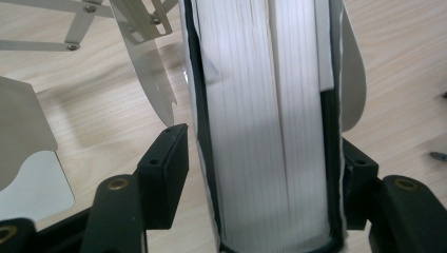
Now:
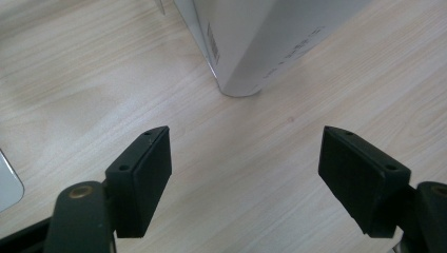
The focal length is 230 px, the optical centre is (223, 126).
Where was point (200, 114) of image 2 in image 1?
[193, 169]
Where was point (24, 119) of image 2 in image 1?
[80, 156]
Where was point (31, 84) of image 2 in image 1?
[86, 134]
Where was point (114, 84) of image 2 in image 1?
[138, 141]
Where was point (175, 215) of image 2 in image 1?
[165, 233]
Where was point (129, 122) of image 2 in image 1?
hidden
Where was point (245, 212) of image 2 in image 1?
[211, 239]
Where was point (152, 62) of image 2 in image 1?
[165, 128]
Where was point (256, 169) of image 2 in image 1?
hidden
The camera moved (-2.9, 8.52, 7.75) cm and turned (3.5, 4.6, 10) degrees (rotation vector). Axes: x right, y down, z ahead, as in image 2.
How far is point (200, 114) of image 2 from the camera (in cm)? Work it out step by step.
Same point in image 1: (193, 169)
Lens distortion: small
Without the rotation = (193, 169) rotated by (-3.5, -4.6, -10) degrees = (183, 191)
Shift in y = 191 − 114 = 77 px
Pixels from centre = 191 − 126 = 65 px
Depth = (focal length × move down − pixels from centre × move ahead) ÷ shift = (230 × 8.52 − 65 × 7.75) ÷ 77 = (1959.6 − 503.75) ÷ 77 = 1455.85 ÷ 77 = 18.9 cm
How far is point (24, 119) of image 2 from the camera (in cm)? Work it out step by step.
Same point in image 1: (80, 156)
Lens distortion: small
Without the rotation = (80, 156) rotated by (-3.5, -4.6, -10) degrees = (60, 200)
Shift in y = 200 − 119 = 81 px
Pixels from centre = 200 − 126 = 74 px
Depth = (focal length × move down − pixels from centre × move ahead) ÷ shift = (230 × 8.52 − 74 × 7.75) ÷ 81 = (1959.6 − 573.5) ÷ 81 = 1386.1 ÷ 81 = 17.1 cm
